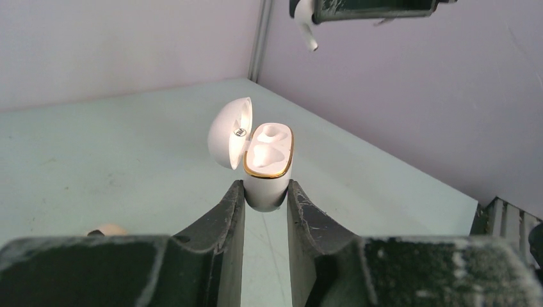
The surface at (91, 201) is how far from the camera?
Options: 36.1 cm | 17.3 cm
36.1 cm
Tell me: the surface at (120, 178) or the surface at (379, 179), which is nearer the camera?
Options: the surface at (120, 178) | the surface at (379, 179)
the surface at (120, 178)
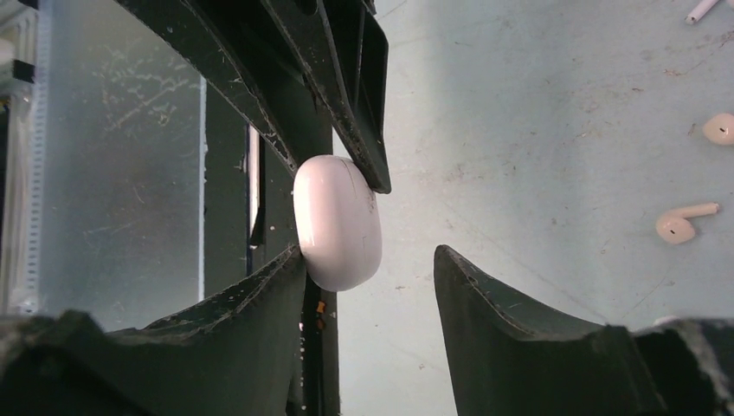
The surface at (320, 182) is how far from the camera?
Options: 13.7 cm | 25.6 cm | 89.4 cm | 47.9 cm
13.7 cm
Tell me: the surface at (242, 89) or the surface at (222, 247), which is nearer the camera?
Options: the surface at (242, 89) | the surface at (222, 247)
the surface at (242, 89)
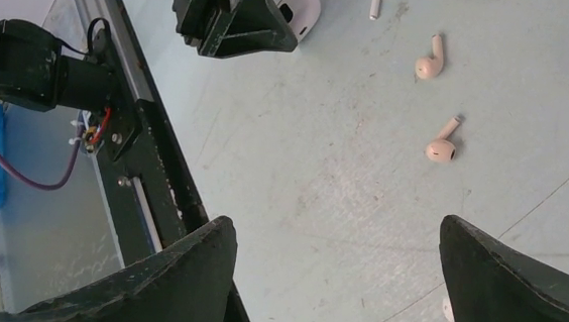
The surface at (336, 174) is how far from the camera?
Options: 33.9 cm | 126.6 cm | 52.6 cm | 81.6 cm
33.9 cm
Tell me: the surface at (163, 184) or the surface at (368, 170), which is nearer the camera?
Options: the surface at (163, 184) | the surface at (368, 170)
the surface at (368, 170)
